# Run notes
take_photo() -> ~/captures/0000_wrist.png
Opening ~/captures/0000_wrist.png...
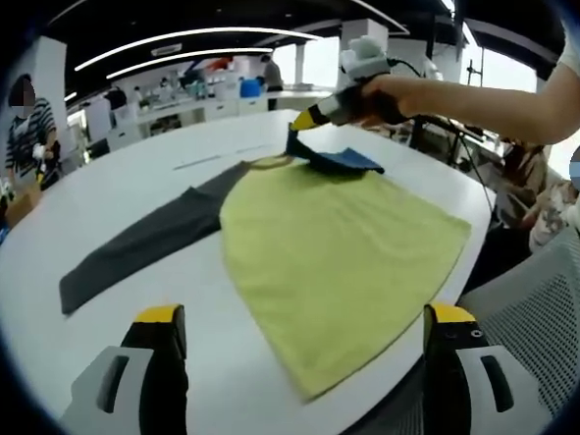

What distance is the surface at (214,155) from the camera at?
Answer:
That's 0.523 m.
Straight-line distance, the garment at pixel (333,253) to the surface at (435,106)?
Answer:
That's roughly 0.246 m.
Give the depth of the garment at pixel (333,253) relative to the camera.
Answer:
I'd say 0.249 m.
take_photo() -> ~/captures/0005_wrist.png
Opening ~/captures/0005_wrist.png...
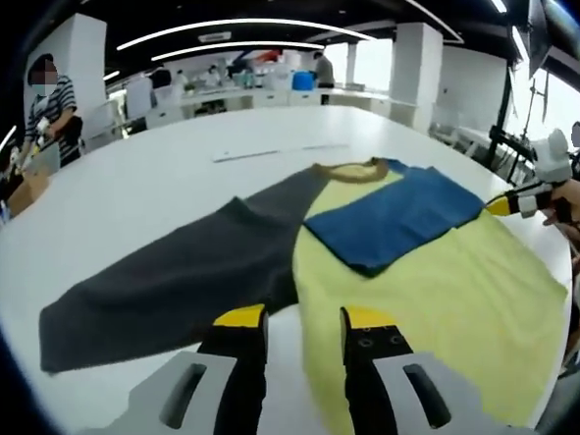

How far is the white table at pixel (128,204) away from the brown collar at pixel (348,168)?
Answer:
I'd say 0.353 m.
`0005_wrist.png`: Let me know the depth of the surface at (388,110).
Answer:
Around 2.562 m.
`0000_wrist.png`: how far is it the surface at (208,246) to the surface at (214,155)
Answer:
0.347 m
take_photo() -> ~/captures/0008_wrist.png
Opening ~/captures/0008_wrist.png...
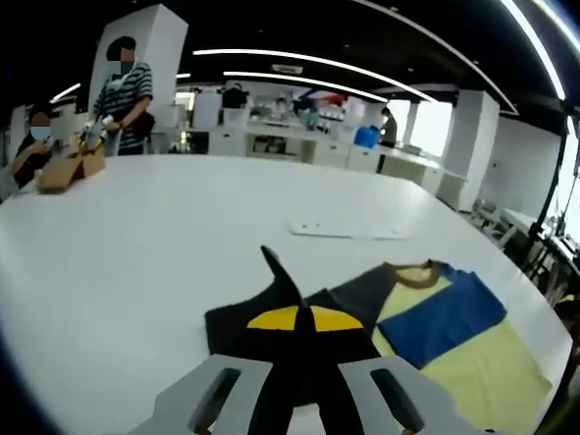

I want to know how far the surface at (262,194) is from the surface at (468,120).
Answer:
Best guess: 4.572 m.
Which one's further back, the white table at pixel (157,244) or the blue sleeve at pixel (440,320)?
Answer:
It's the white table.
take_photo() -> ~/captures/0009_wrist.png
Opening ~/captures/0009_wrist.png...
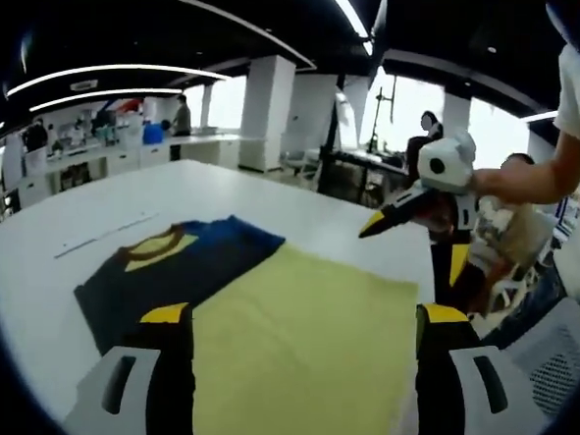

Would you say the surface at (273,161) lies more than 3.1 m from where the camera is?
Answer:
Yes.
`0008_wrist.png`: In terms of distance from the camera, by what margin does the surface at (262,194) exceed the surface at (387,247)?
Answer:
Around 0.158 m, I think.
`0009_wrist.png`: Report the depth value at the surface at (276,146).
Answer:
4.355 m or so.
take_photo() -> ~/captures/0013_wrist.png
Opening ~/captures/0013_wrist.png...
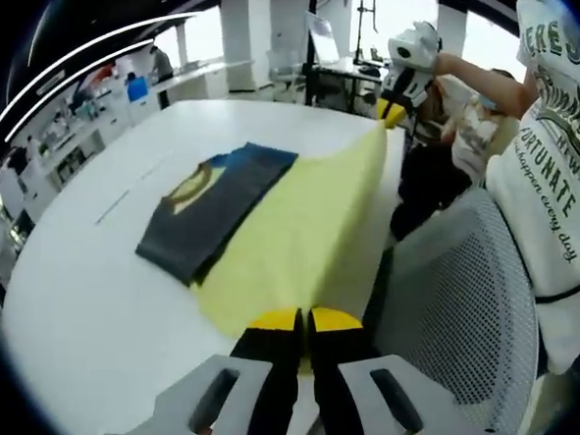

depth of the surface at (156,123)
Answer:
Looks like 0.747 m.
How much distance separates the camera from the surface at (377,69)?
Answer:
It's roughly 0.591 m from the lens.
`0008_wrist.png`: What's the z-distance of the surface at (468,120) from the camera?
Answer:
Its depth is about 2.653 m.
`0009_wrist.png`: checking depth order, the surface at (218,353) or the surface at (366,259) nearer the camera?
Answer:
Going with the surface at (218,353).
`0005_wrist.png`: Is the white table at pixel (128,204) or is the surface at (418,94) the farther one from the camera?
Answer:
My answer is the surface at (418,94).
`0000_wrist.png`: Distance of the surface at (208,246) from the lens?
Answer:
Around 0.261 m.
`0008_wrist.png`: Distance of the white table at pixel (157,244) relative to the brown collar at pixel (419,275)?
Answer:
~0.478 m
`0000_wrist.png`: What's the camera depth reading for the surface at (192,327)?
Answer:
0.175 m or so.
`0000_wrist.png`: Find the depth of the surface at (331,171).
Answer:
Maybe 0.432 m.
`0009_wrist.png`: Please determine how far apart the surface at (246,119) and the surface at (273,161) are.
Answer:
They're about 1.167 m apart.
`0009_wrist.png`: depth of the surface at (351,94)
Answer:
4.047 m from the camera.
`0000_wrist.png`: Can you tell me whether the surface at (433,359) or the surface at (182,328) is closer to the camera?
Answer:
It's the surface at (433,359).
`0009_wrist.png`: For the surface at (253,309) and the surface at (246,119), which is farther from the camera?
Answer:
The surface at (246,119) lies farther out.
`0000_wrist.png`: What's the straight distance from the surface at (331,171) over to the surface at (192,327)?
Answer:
Roughly 0.381 m.
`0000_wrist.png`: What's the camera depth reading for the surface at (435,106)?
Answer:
Depth: 0.201 m.
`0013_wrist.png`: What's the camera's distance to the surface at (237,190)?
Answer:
It's roughly 0.364 m from the lens.
